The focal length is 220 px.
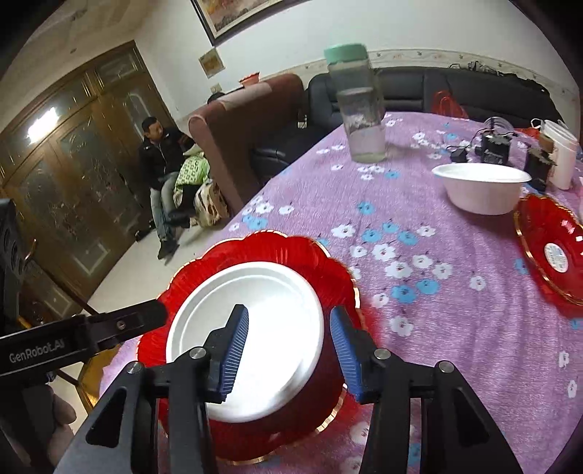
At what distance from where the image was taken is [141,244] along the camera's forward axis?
7.512 feet

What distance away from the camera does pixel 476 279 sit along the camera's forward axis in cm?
15.4

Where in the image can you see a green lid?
[346,53]

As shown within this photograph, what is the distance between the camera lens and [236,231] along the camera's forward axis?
31.0cm

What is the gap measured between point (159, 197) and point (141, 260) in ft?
2.33

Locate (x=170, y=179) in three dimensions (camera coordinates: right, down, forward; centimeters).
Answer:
(-110.2, -67.6, 182.3)

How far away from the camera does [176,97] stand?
7.159ft

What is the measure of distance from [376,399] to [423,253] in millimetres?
180

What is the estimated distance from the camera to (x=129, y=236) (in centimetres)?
240.4

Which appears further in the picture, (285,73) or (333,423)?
(285,73)

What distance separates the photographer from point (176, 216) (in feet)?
5.39

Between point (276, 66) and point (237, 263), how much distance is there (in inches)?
78.49

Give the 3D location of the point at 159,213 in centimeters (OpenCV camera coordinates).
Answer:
(-119.1, -35.5, 180.6)

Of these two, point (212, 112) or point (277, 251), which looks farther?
point (212, 112)

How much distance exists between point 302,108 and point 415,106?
2.597 ft

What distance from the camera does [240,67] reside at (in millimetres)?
1550

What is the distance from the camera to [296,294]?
166mm

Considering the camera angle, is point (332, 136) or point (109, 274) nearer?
point (332, 136)
